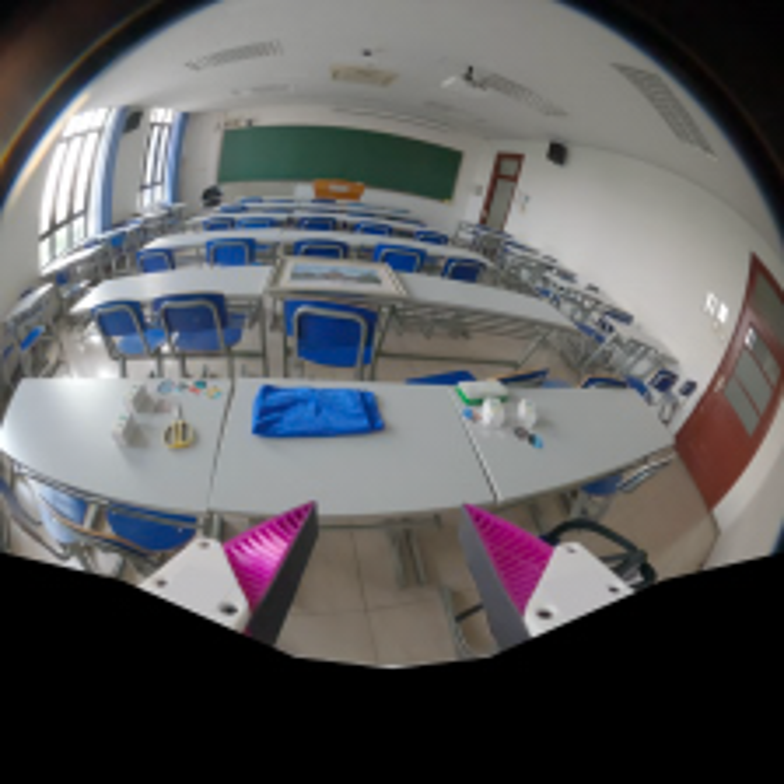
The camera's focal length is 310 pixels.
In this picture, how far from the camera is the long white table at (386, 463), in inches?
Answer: Roughly 25.8 inches.
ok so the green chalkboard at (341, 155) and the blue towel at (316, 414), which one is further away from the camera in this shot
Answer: The green chalkboard.
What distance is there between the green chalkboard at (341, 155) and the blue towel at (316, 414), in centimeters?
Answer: Roughly 694.2 centimeters.
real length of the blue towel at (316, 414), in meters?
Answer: Roughly 0.305 meters.
